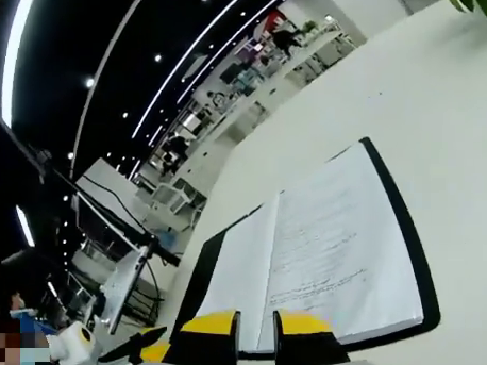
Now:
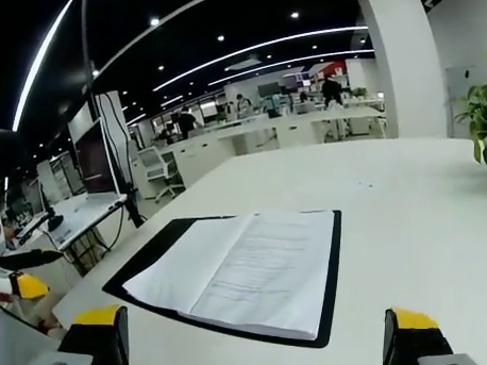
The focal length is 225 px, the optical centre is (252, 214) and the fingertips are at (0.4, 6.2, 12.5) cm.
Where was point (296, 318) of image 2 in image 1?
[391, 305]
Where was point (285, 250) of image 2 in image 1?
[333, 217]
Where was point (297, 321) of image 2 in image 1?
[395, 308]
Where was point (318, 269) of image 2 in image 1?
[384, 220]
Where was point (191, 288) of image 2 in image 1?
[250, 316]
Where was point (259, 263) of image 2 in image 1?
[312, 249]
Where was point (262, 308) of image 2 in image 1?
[341, 308]
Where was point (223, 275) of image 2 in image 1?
[277, 284]
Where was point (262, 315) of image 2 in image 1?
[345, 318]
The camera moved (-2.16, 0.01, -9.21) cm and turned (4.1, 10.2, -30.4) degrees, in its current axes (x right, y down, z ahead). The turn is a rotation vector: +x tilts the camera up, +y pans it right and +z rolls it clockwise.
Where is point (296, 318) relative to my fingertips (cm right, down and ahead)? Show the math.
In image 1: (391, 305)
Lens distortion: too large to triangulate
Depth ≈ 24.8 cm
Right of the camera ≈ 5.3 cm
Down from the camera ≈ 12.6 cm
From the fingertips = (right, down, depth) − fingertips = (5.3, 12.6, 24.8) − (0.4, 6.2, 12.5) = (4.9, 6.4, 12.3) cm
Between the fingers? no
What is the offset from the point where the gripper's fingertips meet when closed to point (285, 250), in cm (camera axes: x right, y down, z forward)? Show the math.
In image 1: (333, 217)
Lens distortion: too large to triangulate
Depth ≈ 38.6 cm
Right of the camera ≈ 5.8 cm
Down from the camera ≈ 6.3 cm
From the fingertips = (right, down, depth) − fingertips = (5.8, 6.3, 38.6) − (0.4, 6.2, 12.5) = (5.4, 0.1, 26.1) cm
Between the fingers? no
